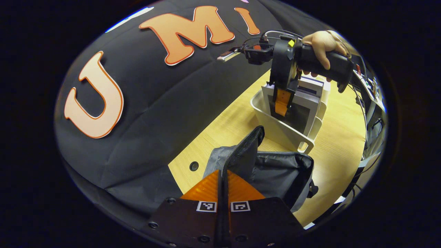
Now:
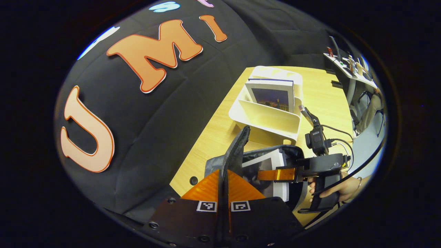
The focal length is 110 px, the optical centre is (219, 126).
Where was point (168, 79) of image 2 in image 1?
[195, 57]
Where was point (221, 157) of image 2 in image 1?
[230, 148]
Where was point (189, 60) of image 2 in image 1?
[219, 44]
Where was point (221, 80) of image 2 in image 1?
[247, 71]
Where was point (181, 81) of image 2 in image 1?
[207, 62]
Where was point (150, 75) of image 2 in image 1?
[177, 50]
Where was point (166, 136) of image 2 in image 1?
[179, 113]
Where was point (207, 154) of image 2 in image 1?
[216, 142]
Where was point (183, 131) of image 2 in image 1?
[197, 112]
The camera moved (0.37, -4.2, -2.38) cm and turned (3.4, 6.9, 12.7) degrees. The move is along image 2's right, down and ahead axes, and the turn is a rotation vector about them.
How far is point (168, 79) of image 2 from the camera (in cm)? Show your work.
Match in image 1: (195, 57)
Lens distortion: too large to triangulate
Depth by eye: about 36.6 cm
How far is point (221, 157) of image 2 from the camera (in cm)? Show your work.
Match in image 1: (230, 148)
Lens distortion: too large to triangulate
Depth by eye: about 49.5 cm
